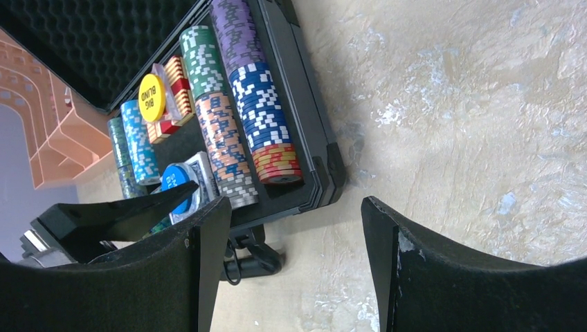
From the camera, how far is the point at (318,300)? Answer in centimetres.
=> About 29.9 centimetres.
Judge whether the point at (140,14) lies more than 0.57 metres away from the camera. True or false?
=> false
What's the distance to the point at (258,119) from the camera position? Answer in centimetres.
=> Around 23.2 centimetres.
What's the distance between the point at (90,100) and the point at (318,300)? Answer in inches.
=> Roughly 16.3 inches.
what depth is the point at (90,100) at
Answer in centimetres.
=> Roughly 42.7 centimetres from the viewpoint.
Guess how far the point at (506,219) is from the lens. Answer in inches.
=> It's about 7.7 inches away.
